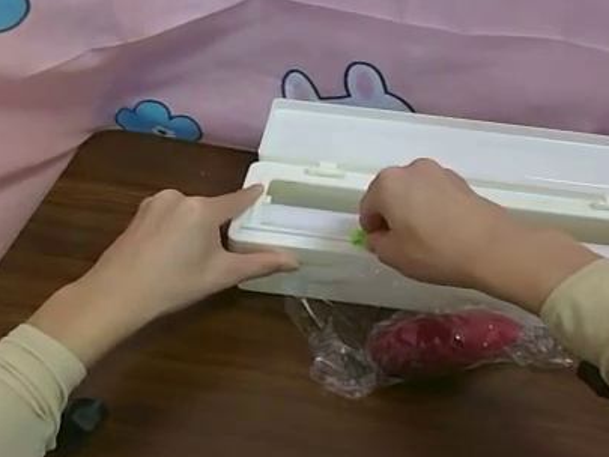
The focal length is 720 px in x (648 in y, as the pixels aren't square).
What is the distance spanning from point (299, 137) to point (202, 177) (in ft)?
0.43

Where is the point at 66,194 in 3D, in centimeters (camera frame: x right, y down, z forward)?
(-20.7, -3.2, 64.3)

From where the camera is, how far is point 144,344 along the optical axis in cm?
54.3

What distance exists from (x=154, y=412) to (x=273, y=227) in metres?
0.17

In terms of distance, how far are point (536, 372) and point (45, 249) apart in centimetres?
40.7

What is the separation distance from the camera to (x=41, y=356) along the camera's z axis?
40.6 cm

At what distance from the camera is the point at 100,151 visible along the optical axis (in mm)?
700

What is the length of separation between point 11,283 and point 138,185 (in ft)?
0.48

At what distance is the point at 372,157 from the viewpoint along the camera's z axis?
576 mm

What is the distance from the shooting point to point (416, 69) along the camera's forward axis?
609 mm

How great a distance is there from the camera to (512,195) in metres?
0.55

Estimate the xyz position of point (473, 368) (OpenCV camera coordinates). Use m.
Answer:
(0.124, 0.114, 0.519)

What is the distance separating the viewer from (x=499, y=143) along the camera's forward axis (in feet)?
1.95

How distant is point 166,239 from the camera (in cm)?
46.2

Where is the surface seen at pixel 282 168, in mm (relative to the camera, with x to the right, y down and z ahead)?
(-17, -51, 566)

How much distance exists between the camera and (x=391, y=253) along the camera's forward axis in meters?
0.43
